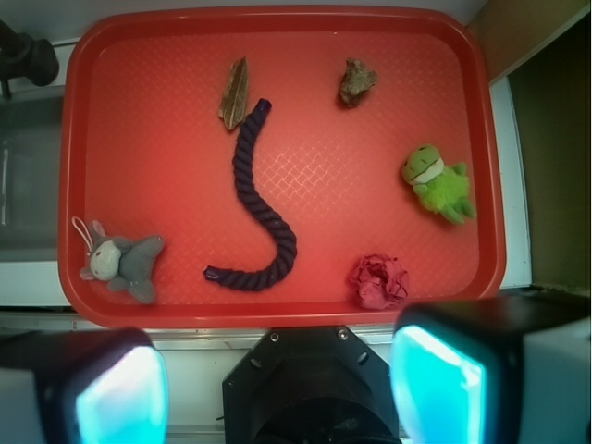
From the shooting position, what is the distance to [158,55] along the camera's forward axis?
0.937 feet

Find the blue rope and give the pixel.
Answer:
(256, 199)

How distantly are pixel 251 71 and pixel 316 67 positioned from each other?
6.2 centimetres

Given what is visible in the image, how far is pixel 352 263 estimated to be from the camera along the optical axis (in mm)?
271

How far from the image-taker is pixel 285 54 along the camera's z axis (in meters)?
0.286

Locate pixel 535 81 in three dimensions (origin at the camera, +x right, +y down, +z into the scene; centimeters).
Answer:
(23.8, -13.6, 26.0)

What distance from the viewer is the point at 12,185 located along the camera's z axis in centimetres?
28.3

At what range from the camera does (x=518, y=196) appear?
28.3cm

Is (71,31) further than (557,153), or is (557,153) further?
(71,31)

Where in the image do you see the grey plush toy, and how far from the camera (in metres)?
[121, 259], 0.246 metres

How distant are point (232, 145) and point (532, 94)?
289mm

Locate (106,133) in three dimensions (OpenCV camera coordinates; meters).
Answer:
(-0.164, -0.088, 0.279)

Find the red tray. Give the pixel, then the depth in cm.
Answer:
[166,56], 28.5 cm

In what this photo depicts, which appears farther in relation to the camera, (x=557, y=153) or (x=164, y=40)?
(x=164, y=40)

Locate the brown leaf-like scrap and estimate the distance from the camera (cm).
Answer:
(234, 93), 27.1 cm

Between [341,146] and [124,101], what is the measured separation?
8.27 inches

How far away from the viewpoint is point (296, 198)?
275 millimetres

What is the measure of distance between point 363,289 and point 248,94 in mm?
204

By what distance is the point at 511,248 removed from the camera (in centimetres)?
27.8

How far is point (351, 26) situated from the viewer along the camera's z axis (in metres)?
0.284

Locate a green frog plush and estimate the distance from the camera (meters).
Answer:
[435, 180], 0.248 meters
